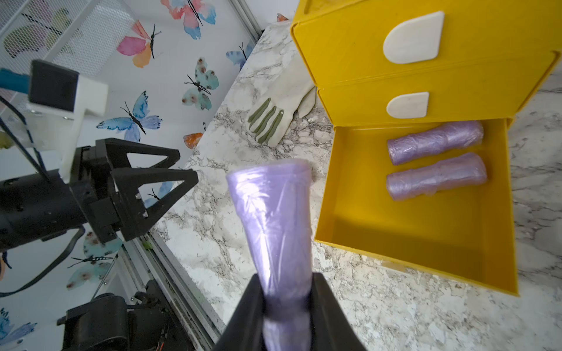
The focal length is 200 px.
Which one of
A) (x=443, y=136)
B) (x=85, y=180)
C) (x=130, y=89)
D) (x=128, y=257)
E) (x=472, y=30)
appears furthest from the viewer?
(x=128, y=257)

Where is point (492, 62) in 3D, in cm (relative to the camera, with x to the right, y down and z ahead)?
(16.6, -8.2, 15.5)

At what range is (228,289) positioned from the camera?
36.5 centimetres

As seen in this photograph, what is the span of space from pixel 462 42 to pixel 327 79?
110mm

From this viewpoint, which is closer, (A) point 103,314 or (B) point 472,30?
(B) point 472,30

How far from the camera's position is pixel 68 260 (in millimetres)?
501

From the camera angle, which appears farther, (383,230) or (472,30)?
(383,230)

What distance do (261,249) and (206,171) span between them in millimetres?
497

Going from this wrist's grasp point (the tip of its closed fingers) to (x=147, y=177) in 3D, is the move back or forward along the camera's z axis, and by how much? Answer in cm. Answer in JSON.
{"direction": "forward", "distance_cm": 9.5}

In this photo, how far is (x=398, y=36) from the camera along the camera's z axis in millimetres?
148

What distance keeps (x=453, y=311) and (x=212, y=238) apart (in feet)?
1.323

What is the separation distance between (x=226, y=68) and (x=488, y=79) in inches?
26.74

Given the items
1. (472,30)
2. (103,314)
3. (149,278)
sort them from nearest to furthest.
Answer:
1. (472,30)
2. (103,314)
3. (149,278)

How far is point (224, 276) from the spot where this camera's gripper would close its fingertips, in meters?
0.334

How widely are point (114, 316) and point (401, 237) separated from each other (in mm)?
450

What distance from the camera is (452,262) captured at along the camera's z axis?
230 mm

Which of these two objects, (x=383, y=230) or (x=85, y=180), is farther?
(x=383, y=230)

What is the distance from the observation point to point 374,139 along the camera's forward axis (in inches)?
12.88

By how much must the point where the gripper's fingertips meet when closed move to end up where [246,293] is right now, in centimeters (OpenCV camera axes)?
(-1.5, -0.5, -1.5)

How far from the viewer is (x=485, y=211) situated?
0.750 ft

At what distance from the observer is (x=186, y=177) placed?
0.715 ft

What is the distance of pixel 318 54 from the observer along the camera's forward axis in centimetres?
19.0

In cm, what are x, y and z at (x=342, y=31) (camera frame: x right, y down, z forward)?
(5.1, -11.2, 16.6)

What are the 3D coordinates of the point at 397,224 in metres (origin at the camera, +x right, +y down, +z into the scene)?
(0.158, 0.064, 0.270)

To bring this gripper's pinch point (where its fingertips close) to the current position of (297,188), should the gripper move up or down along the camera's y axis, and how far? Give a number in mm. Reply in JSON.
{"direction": "up", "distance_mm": 46}

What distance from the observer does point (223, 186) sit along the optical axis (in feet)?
1.555

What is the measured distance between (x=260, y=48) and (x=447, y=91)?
579 millimetres
